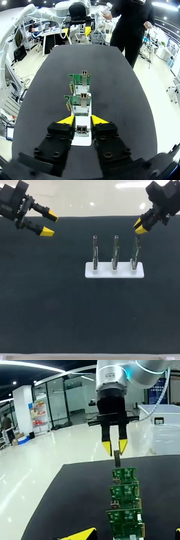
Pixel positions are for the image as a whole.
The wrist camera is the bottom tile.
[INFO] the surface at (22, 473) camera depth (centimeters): 299
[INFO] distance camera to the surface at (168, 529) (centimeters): 30
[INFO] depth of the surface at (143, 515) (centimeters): 38
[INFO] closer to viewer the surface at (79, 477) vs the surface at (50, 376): surface at (79, 477)
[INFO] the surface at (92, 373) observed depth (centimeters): 530
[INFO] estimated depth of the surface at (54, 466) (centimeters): 288
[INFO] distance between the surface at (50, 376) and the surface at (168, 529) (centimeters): 669
